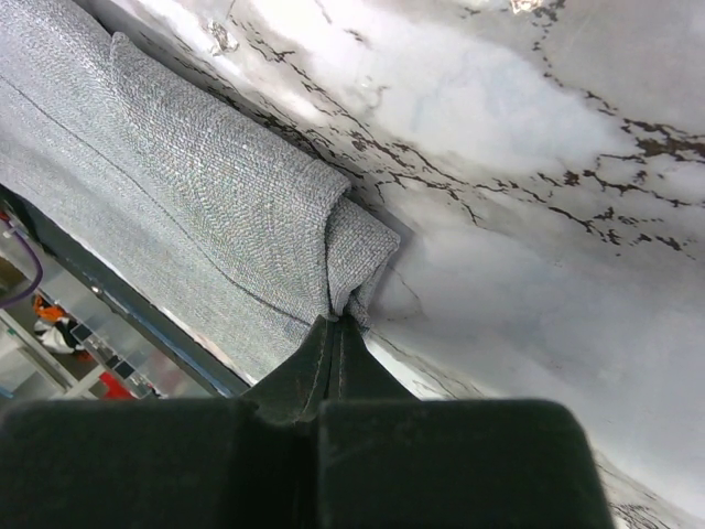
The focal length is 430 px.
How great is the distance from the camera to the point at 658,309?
7.9 centimetres

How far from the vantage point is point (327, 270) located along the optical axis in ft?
0.386

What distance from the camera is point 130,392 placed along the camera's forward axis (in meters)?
0.979

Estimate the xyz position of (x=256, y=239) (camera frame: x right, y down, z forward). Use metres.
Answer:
(-0.029, -0.008, 0.125)

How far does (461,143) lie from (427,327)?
0.209 ft

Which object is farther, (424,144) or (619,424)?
(619,424)

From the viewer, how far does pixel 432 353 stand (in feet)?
0.454

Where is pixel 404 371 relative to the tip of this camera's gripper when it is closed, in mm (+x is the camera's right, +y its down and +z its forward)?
(24, 19, 9)

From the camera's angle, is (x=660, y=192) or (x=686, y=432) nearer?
(x=660, y=192)

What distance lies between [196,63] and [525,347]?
11.2 centimetres

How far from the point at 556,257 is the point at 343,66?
0.057 meters

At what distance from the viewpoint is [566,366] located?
105 mm

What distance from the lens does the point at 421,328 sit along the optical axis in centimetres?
13.2

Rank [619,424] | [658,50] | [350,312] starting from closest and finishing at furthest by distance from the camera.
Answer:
1. [658,50]
2. [619,424]
3. [350,312]

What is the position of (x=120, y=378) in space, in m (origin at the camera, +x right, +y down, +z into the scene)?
(-0.471, 0.224, 0.861)

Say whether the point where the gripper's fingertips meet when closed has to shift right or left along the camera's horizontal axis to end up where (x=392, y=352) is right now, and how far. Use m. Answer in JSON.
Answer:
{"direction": "right", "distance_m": 0.019}

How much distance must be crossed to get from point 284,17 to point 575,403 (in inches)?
4.52

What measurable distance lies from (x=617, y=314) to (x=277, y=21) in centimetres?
9.1

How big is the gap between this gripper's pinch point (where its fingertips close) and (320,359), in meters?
0.048

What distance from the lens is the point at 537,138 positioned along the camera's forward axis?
0.236 feet

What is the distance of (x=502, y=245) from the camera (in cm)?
9.2

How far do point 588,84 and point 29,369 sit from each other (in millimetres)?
2449

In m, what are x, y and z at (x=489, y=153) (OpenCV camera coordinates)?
(0.025, -0.021, 0.079)

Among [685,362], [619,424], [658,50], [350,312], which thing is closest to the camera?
[658,50]

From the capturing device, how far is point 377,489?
0.098 feet

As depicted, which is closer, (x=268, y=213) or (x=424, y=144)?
(x=424, y=144)

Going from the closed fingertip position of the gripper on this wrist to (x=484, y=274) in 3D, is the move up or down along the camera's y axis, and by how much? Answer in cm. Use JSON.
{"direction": "up", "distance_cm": 1.8}
